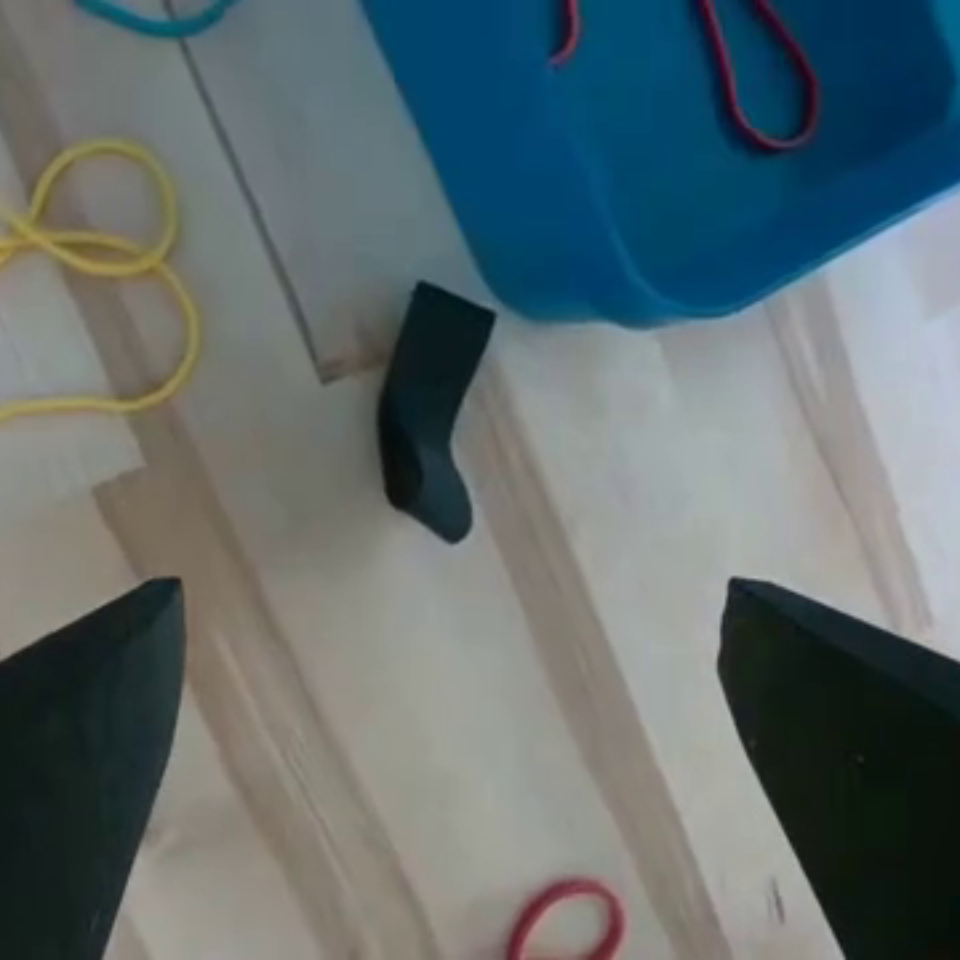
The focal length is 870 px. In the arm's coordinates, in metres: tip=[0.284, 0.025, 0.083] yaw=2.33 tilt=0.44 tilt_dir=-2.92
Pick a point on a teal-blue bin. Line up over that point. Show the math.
Teal-blue bin: pixel (932, 105)
Spot straight below the gripper: (336, 564)
Offset right in the picture ~ 0.178 m
Offset up in the picture ~ 0.133 m
Picture right, in the arm's axes = (cos(yaw), sin(yaw)) = (cos(2.33), sin(2.33)) = (-0.688, 0.725)
Picture up, in the arm's axes = (-sin(yaw), cos(yaw)) = (-0.725, -0.688)
Move = offset right * picture right + offset up * picture up = 0.178 * (-0.688, 0.725) + 0.133 * (-0.725, -0.688) = (-0.219, 0.038) m
Target = tip + move = (0.284, 0.025) + (-0.219, 0.038) = (0.065, 0.063) m
Distance to move = sqrt((-0.219)**2 + 0.038**2) = 0.222 m
Lined up to begin with (within 0.02 m)? 0.222 >= 0.02, so no
